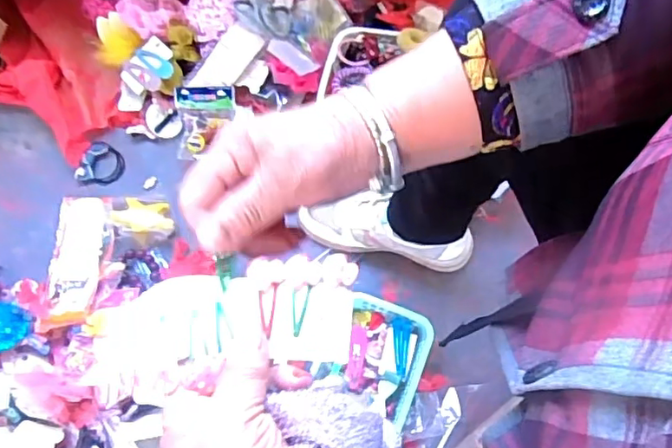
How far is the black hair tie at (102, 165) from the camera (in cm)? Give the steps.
Endpoints: (75, 170), (124, 170)
Real size ≈ 7.3 cm
Apparent size = 124 − 75 = 49 px
Focal length ≈ 570 px
Depth = focal length × real size ÷ apparent size = 570 × 7.3 ÷ 49 = 84.9 cm
